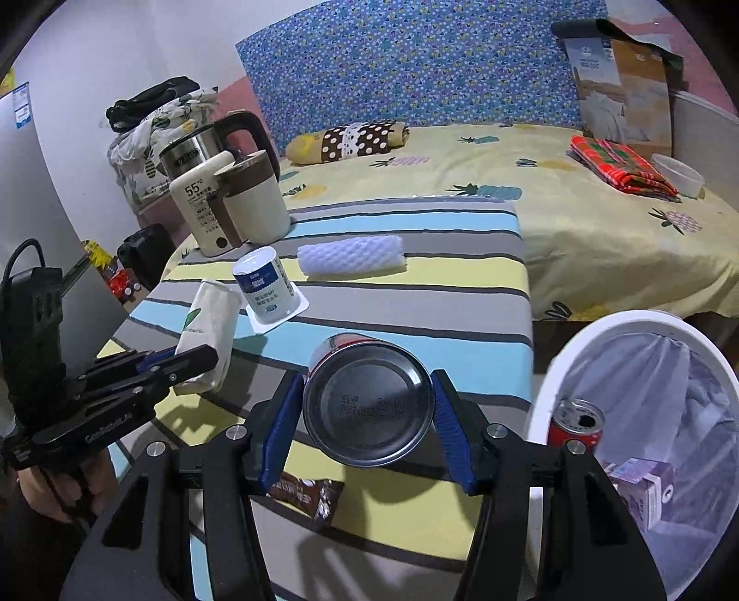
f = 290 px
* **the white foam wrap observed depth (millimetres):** 276
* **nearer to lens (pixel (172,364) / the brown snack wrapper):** brown snack wrapper
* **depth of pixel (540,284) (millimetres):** 450
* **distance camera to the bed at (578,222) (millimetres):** 385
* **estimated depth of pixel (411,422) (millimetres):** 108
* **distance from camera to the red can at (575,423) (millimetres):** 150
